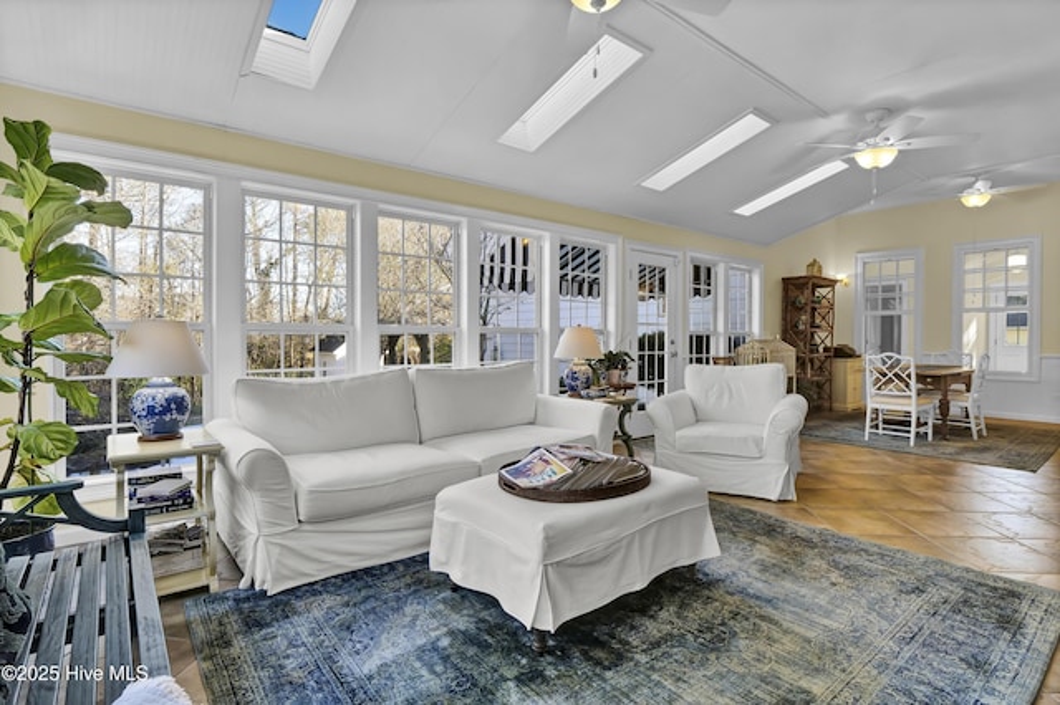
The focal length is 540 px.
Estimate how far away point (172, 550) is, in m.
2.436
